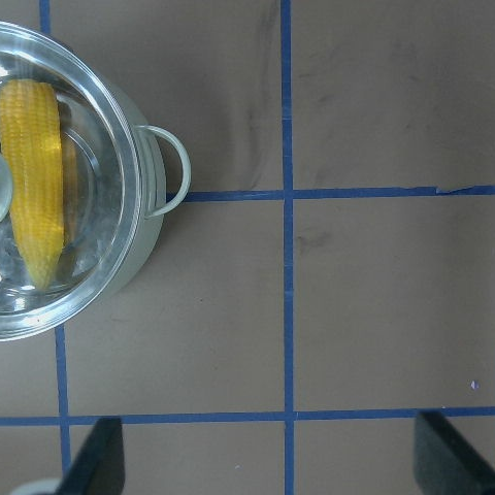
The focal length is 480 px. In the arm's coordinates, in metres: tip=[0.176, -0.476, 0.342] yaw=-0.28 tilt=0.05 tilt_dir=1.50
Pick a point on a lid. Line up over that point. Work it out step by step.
Lid: pixel (19, 193)
Where the gripper would land: (245, 288)
Error right in the picture ≈ -0.177 m
Error up in the picture ≈ 0.094 m
Picture right, in the arm's axes = (cos(yaw), sin(yaw)) = (cos(-0.28), sin(-0.28)) = (0.961, -0.276)
Picture up, in the arm's axes = (-sin(yaw), cos(yaw)) = (0.276, 0.961)
Move = error right · picture right + error up · picture up = -0.177 · (0.961, -0.276) + 0.094 · (0.276, 0.961) = (-0.144, 0.139) m
New position = tip + move = (0.176, -0.476) + (-0.144, 0.139) = (0.032, -0.337) m
Length of the move = √((-0.144)² + 0.139²) = 0.200 m
Already lined up (within 0.02 m)? 0.200 ≥ 0.02, so no
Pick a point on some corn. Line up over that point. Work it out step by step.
Corn: pixel (28, 118)
Where the gripper would land: (245, 288)
Error right in the picture ≈ -0.171 m
Error up in the picture ≈ 0.153 m
Picture right, in the arm's axes = (cos(yaw), sin(yaw)) = (cos(-0.28), sin(-0.28)) = (0.961, -0.276)
Picture up, in the arm's axes = (-sin(yaw), cos(yaw)) = (0.276, 0.961)
Move = error right · picture right + error up · picture up = -0.171 · (0.961, -0.276) + 0.153 · (0.276, 0.961) = (-0.122, 0.194) m
New position = tip + move = (0.176, -0.476) + (-0.122, 0.194) = (0.054, -0.282) m
Length of the move = √((-0.122)² + 0.194²) = 0.229 m
Already lined up (within 0.02 m)? 0.229 ≥ 0.02, so no
